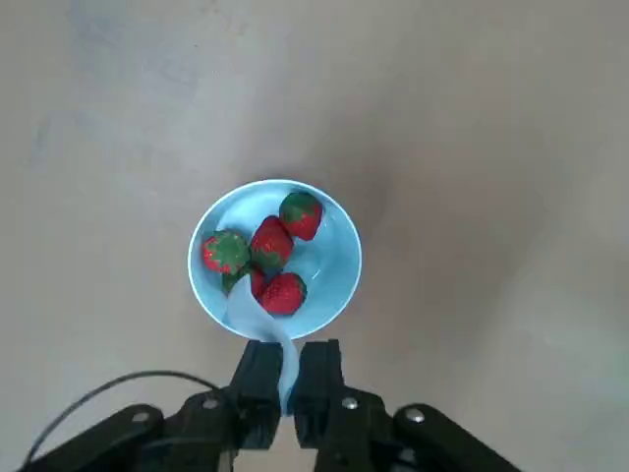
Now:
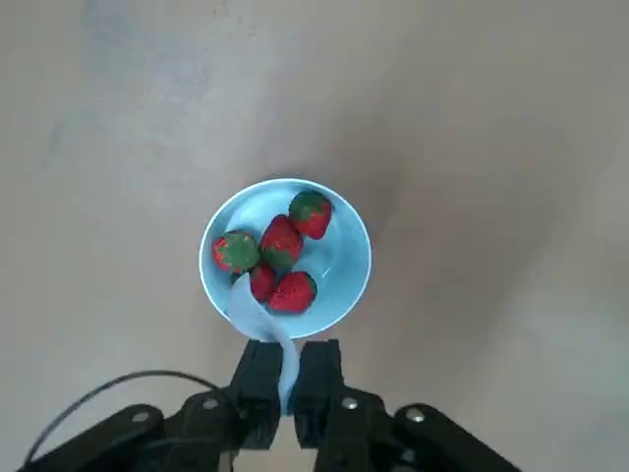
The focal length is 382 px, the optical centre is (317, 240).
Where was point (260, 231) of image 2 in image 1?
[251, 232]
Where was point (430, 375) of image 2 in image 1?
[422, 375]
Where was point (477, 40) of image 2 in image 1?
[467, 41]
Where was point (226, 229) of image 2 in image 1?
[216, 229]
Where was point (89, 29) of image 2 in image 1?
[75, 26]
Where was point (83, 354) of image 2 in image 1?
[70, 357]
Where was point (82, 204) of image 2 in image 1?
[68, 204]
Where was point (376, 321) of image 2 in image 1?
[368, 321]
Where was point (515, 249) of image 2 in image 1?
[505, 249]
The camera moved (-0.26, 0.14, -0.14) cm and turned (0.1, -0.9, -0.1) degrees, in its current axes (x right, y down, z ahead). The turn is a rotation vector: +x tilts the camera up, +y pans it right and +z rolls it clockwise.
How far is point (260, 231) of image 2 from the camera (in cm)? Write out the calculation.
Match in image 1: (251, 232)
Lens distortion: small
With the camera's turn undone = (251, 232) rotated by (-0.1, 0.9, 0.1) degrees = (257, 233)
Shift in x = 257 - 260 = -3 px, too small to triangulate
Depth ~ 29.6 cm
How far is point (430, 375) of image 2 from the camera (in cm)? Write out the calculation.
Match in image 1: (422, 375)
Lens distortion: small
With the camera's turn undone = (422, 375) rotated by (-0.1, 0.9, 0.1) degrees = (428, 377)
Shift in x = 428 - 430 = -2 px, too small to triangulate
Depth ~ 36.2 cm
